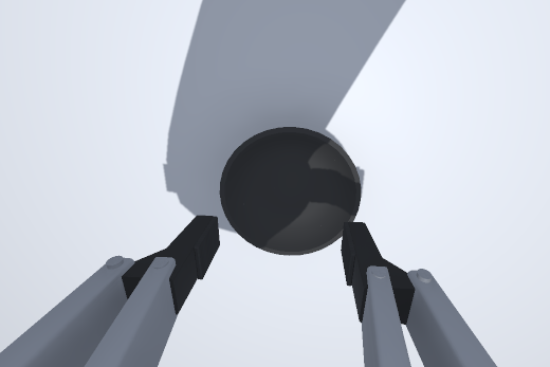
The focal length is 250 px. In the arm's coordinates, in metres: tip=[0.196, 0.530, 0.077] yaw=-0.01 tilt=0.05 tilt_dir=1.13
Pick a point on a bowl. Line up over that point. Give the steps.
Bowl: pixel (290, 190)
Where the gripper would land: (288, 185)
Offset right in the image ≈ 0.002 m
Offset up in the image ≈ -0.004 m
Image right, in the arm's axes = (cos(yaw), sin(yaw)) = (cos(-0.01), sin(-0.01)) = (1.000, -0.010)
Image up, in the arm's axes = (-sin(yaw), cos(yaw)) = (0.010, 1.000)
Move = offset right * image right + offset up * image up = 0.002 * (1.000, -0.010) + (-0.004) * (0.010, 1.000) = (0.002, -0.004) m
Target = tip + move = (0.196, 0.530) + (0.002, -0.004) = (0.198, 0.526) m
Distance to move = sqrt(0.002^2 + (-0.004)^2) = 0.004 m
Lined up already (within 0.02 m)? 0.004 < 0.02, so yes
